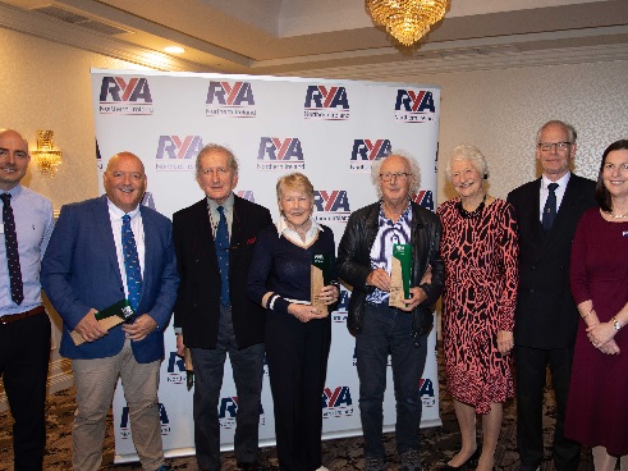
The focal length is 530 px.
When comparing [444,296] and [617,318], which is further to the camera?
[444,296]

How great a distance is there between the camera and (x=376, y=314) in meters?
2.90

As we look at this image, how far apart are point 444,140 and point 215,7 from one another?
10.8 ft

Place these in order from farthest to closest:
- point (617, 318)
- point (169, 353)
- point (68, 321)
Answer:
point (169, 353) → point (68, 321) → point (617, 318)

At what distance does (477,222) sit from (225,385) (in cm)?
201

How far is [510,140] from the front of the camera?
21.3 feet

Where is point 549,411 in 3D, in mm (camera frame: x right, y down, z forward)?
(1870, 1399, 4017)

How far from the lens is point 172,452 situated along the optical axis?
3.54 m

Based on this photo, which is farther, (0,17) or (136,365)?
(0,17)

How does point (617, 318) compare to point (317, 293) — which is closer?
point (617, 318)

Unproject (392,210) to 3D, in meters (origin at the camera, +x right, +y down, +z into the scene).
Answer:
(0.44, -0.14, 2.93)

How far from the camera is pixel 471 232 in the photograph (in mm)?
2749

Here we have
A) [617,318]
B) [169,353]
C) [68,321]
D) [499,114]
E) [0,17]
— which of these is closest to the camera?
[617,318]

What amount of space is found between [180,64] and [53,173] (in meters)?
2.37

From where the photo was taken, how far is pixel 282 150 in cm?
357

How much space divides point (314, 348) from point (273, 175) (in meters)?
1.29

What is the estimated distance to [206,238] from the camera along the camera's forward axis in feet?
9.76

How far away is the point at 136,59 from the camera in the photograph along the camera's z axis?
6.13 m

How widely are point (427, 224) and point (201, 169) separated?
1274 mm

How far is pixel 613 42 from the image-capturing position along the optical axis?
5.70 metres

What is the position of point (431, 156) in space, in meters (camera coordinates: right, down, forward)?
(0.82, -0.55, 3.65)

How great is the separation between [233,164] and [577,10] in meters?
3.79

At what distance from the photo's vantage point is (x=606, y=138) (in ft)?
19.7
